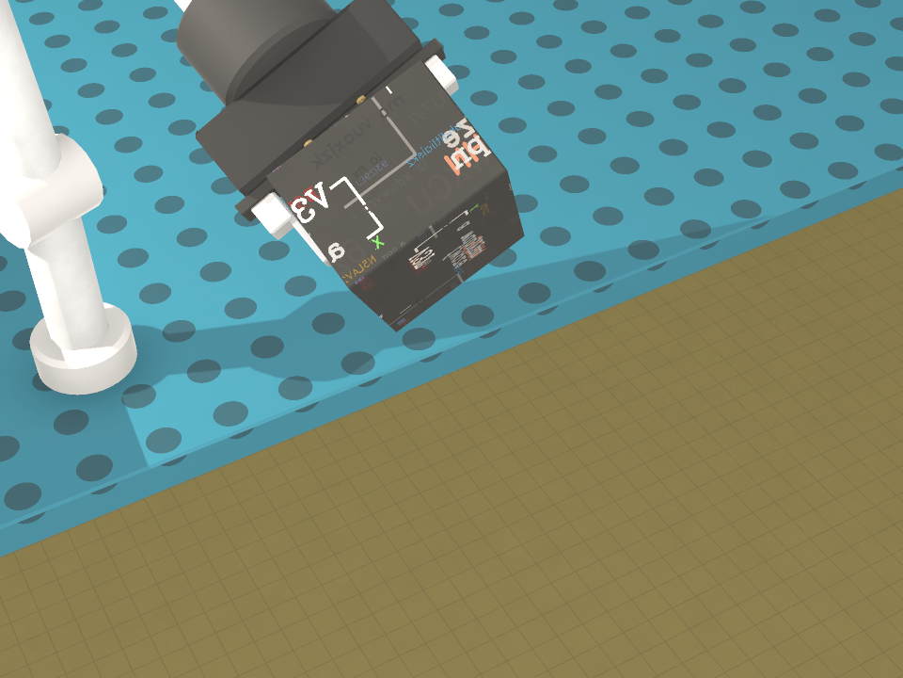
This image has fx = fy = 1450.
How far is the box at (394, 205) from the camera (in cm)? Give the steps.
True size: about 8.7 cm
Edges: (326, 257), (483, 139)
Size in the image = sqrt((483 - 326)^2 + (257 - 139)^2) = 196 px
Depth = focal length * true size / size in the image = 1450 * 8.7 / 196 = 64.4 cm
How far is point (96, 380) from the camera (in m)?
1.086
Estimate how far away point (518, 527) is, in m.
1.967
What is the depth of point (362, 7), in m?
0.721
